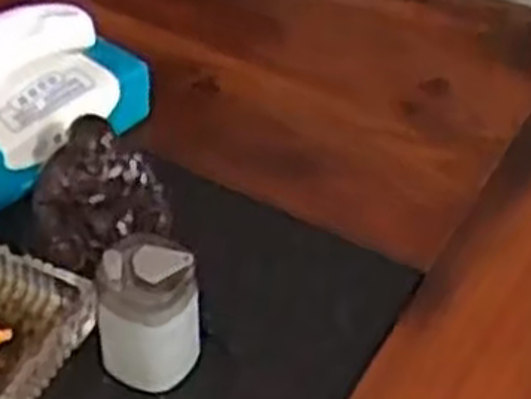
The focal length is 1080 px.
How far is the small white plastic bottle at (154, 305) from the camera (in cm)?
64.3
